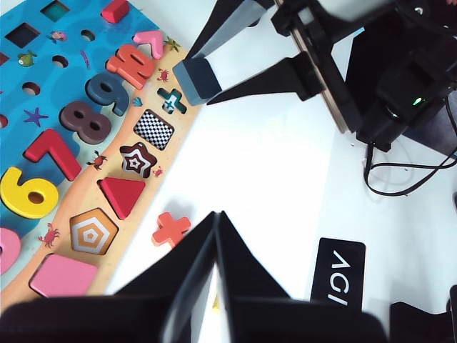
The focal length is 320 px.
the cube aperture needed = 2.5 centimeters
